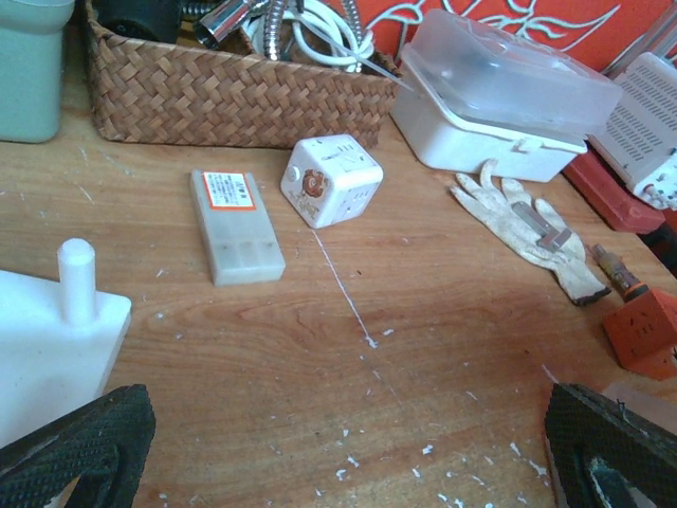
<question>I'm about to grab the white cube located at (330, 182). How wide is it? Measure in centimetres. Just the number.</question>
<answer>7.6</answer>
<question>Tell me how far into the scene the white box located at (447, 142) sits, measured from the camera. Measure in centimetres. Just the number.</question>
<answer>46.5</answer>
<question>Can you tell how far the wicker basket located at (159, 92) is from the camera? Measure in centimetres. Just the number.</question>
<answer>29.7</answer>
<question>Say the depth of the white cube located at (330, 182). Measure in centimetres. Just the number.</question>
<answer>31.2</answer>
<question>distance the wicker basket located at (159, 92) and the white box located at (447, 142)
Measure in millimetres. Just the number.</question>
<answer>302</answer>
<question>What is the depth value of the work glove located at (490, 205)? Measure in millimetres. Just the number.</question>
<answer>485</answer>
